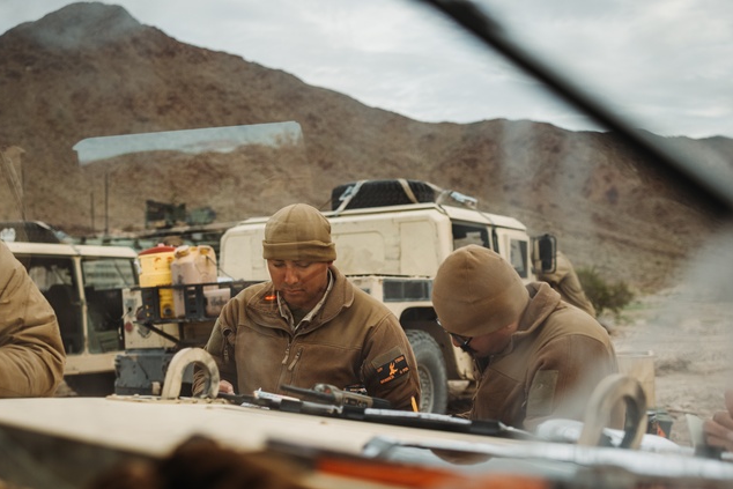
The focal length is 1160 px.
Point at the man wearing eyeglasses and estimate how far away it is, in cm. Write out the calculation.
Pixel: (520, 340)
Endpoints: (444, 261), (585, 407)
Size in the image = sqrt((585 - 444)^2 + (407 - 261)^2) = 203 px
True size ≈ 64.3 cm
Depth = focal length * true size / size in the image = 1160 * 64.3 / 203 = 367.4 cm
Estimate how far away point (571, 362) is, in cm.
349.6
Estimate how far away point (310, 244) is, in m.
4.149
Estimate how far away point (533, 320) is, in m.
3.739
